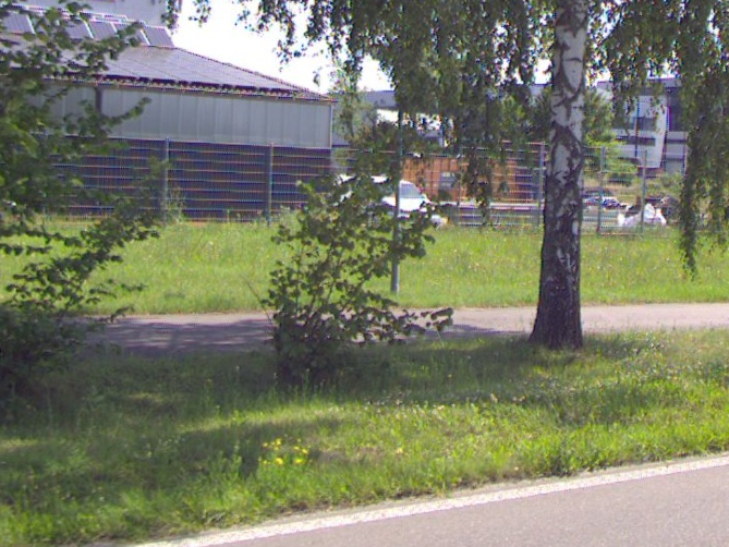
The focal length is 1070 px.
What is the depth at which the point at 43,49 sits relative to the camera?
21.1ft

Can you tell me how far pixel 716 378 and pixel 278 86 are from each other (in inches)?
879

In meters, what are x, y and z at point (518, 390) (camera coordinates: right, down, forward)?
(1.06, 0.77, 7.47)

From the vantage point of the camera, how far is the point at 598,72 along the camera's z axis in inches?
531

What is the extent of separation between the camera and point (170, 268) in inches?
645

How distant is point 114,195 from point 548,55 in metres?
5.25

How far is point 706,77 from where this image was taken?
12.0m

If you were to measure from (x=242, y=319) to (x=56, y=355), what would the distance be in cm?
454

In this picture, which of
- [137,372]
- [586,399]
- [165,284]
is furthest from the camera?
[165,284]

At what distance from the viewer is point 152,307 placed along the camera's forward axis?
13.4 metres

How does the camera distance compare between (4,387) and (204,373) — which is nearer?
(4,387)

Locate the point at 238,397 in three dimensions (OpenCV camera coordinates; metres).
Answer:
(-0.93, 0.86, 7.93)

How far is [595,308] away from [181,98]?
1563cm

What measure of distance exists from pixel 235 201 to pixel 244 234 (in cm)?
248

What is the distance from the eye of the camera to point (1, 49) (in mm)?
6294

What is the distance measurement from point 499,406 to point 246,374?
275cm

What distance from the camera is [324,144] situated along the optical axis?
29.9 m

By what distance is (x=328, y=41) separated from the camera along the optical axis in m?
11.1

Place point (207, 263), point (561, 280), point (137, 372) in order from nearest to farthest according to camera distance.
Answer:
point (137, 372)
point (561, 280)
point (207, 263)

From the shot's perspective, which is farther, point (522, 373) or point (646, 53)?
point (646, 53)

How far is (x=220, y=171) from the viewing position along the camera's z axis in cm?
2860

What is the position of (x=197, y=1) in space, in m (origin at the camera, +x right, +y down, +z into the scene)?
(-1.79, -2.80, 11.37)

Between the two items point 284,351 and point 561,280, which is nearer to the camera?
point 284,351
